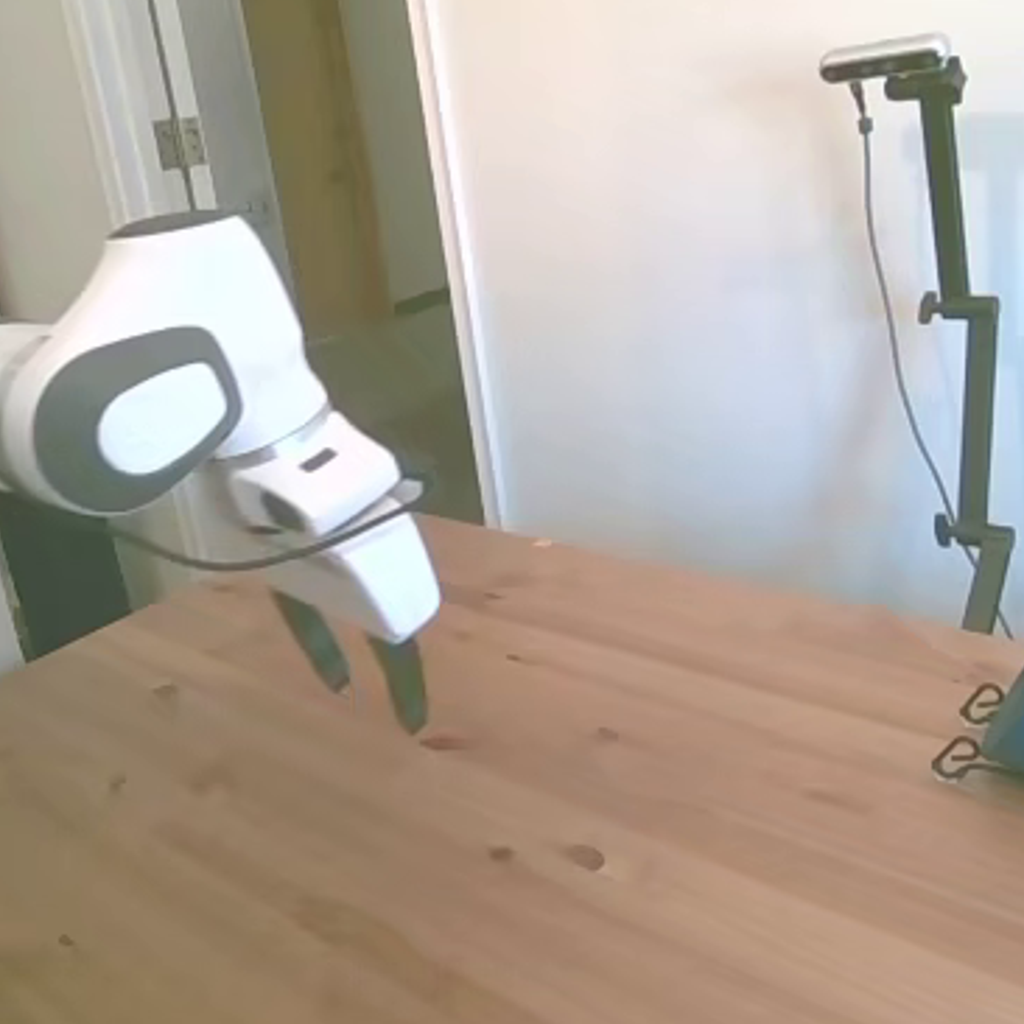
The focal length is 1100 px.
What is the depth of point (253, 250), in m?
0.61
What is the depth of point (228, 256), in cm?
59.1
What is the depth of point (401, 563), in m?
0.62
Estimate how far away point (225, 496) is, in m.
0.64
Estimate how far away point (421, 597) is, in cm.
62.8
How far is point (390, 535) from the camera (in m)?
0.62
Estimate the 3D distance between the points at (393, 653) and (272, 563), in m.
0.10
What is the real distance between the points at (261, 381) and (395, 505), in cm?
10.2
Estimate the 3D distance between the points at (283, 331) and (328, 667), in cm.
26.7
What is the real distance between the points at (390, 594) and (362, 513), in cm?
4.8
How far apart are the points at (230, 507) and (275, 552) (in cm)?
6.8
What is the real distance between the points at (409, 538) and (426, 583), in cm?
2.9
